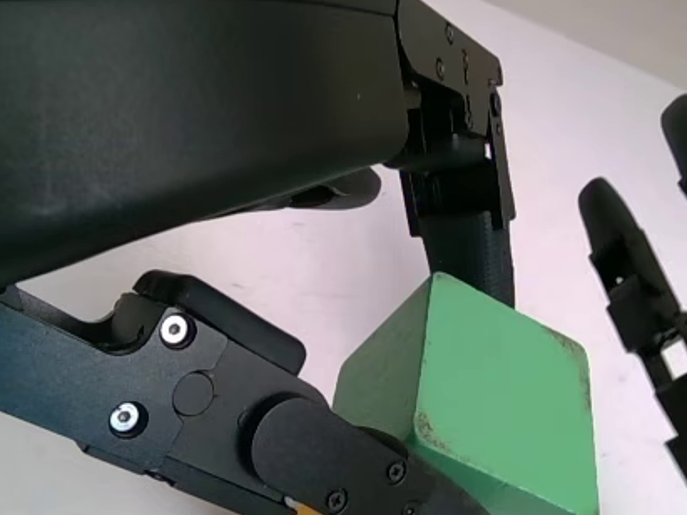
[request] Report the depth value at the spot at pixel (55, 507). Answer in inches.
[reply] Roughly 8.9 inches.
[request] Looking at this photo, what's the depth of the spot at pixel (166, 249) in inches?
[reply] Roughly 12.1 inches.
[request] What's the spatial distance between the spot at pixel (570, 303) and the spot at pixel (537, 211) in inches?
[reply] Roughly 3.1 inches.
[request] Q: distance between the spot at pixel (55, 507) and the spot at pixel (116, 285) in inches?
[reply] Roughly 3.8 inches.
